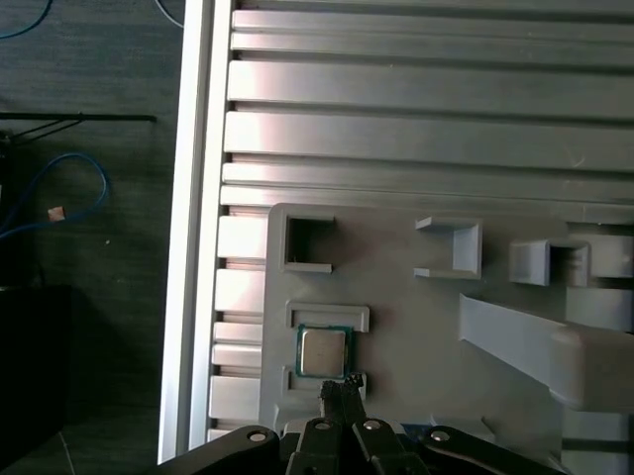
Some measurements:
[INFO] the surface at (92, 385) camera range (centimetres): 115.9
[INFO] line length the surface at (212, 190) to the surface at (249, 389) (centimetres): 15.2
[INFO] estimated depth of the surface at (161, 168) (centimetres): 117.7
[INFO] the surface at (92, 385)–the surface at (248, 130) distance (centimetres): 117.4
